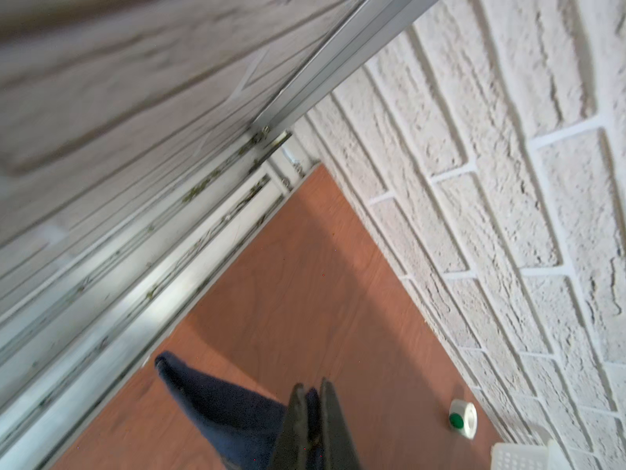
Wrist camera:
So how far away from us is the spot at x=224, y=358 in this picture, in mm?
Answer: Somewhere near 245 millimeters.
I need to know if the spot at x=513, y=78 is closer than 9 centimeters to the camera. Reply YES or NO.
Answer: NO
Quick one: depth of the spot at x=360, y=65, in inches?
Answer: It's roughly 9.8 inches from the lens.
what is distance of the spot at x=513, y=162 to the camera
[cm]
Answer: Close to 25.0 centimeters.
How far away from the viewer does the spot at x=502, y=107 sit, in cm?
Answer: Its depth is about 22.9 centimeters.
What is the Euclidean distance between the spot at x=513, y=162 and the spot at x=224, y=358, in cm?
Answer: approx 32.3 centimeters
